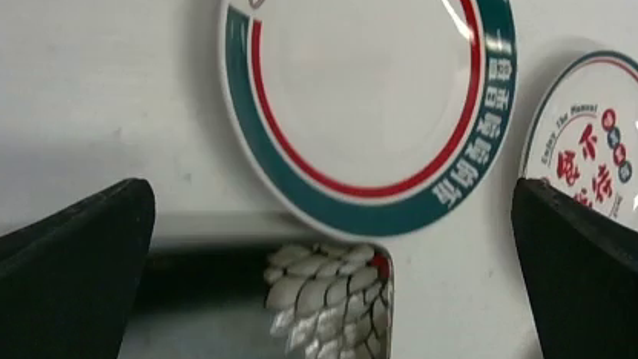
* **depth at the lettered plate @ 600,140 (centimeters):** 47
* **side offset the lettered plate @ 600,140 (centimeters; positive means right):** +20
